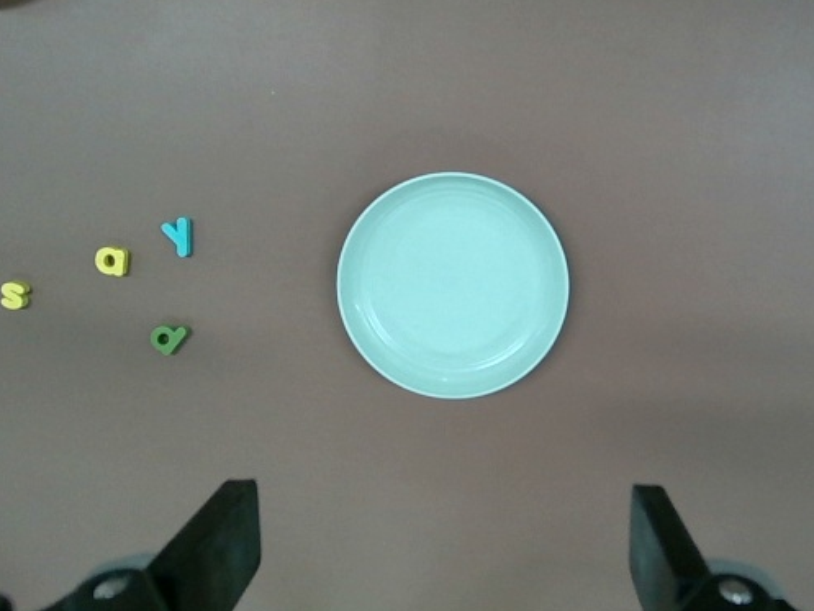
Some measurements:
Operator: How far should the end effector advance along its axis to be level with the green plate at (451, 287)? [cm] Just the number.
Robot: 40.1
Operator: Please check if the fingers are aligned to the green plate at (451, 287) within 1 centimeter. Return a boolean.
Robot: False
